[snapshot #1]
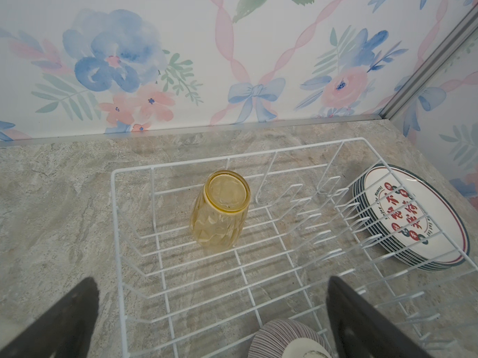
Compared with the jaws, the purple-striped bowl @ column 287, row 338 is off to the right.
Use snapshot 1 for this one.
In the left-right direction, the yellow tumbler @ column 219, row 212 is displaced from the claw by 1.2 cm right.
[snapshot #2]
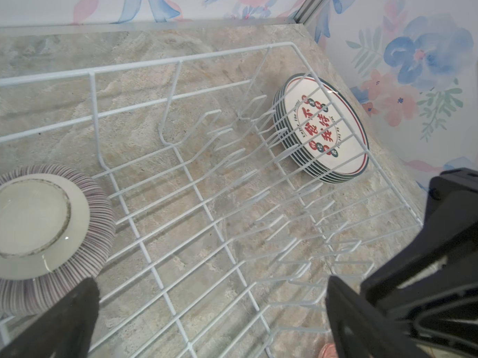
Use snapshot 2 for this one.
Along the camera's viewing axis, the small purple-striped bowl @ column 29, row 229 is 15.0 cm out.
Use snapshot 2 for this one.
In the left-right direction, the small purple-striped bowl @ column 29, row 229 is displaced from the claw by 11.6 cm left.
